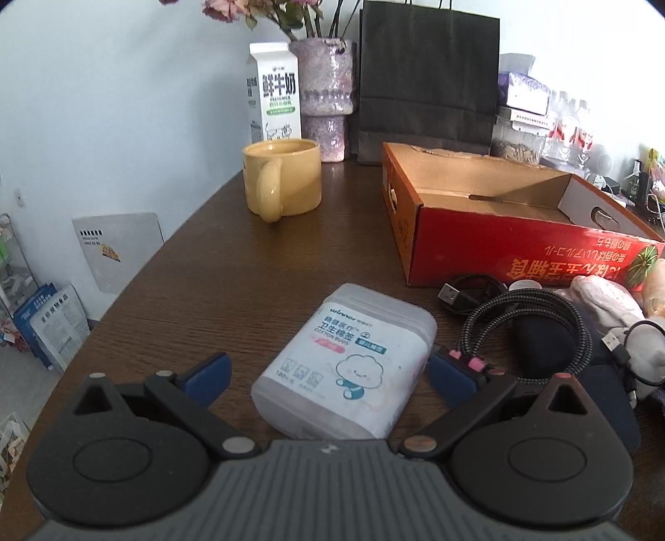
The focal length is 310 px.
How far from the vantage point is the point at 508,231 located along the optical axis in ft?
0.672

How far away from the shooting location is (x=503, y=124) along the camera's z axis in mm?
458

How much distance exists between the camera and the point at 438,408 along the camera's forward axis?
0.158m

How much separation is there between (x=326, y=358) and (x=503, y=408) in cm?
8.0

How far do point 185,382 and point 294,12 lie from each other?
0.564 meters

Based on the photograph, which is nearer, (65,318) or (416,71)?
(416,71)

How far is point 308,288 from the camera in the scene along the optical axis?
9.82 inches

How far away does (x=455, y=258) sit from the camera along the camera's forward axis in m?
0.224

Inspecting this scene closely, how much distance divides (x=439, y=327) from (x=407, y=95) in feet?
1.463

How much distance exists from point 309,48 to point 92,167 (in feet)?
2.434

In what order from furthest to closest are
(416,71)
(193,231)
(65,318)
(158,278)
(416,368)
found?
(65,318) > (416,71) > (193,231) > (158,278) > (416,368)

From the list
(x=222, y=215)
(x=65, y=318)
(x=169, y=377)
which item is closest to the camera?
(x=169, y=377)

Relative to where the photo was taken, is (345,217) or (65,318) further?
(65,318)

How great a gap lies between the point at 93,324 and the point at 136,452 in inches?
59.07

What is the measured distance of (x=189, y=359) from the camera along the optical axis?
0.186 metres

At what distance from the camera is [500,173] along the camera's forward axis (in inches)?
15.34

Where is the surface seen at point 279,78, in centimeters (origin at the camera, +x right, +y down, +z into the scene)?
(-8.2, -32.3, 42.4)

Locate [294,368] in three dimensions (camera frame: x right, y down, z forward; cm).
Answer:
(-1.6, 4.0, 13.2)

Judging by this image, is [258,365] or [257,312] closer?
[258,365]

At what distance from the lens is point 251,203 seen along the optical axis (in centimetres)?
35.1

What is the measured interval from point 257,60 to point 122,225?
2.277 ft

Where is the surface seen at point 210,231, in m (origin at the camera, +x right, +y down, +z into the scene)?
(-0.137, -0.053, 0.333)

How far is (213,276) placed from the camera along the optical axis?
26.2cm
